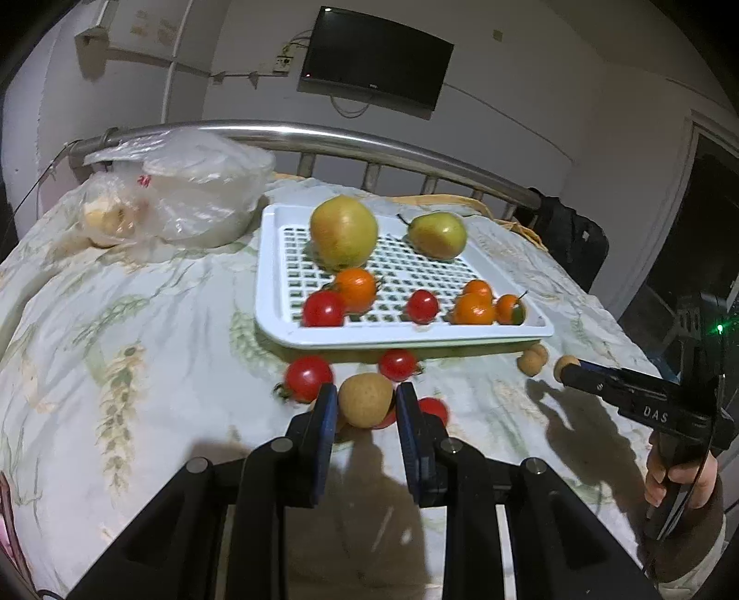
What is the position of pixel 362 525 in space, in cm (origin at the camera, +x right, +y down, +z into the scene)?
(-0.1, 10.8, 12.1)

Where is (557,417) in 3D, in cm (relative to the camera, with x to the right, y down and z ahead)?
(18.5, 9.5, 21.5)

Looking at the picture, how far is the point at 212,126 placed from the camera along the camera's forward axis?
37.8 centimetres

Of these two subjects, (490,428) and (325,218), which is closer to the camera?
(490,428)

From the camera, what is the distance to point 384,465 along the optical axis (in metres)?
0.153

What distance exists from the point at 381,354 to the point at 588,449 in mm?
227

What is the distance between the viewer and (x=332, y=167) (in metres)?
1.362

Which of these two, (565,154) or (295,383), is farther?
(565,154)

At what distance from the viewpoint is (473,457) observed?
0.067 m

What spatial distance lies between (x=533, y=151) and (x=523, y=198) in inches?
58.89

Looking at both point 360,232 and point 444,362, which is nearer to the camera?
point 444,362

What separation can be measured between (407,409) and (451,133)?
5.989 feet

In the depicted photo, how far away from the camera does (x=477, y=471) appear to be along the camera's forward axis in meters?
0.061

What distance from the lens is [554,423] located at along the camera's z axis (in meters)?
0.208

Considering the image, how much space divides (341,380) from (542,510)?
161mm

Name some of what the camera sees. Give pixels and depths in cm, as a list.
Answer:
- tan longan (365,399): 11.7 cm
- white slotted tray (277,323): 17.7 cm
- metal bed rail (323,139): 45.7 cm
- loose red tomatoes (308,377): 17.0 cm
- plastic bag (184,194): 20.3 cm

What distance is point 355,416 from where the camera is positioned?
0.117 meters

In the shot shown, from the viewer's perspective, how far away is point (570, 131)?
143.8cm
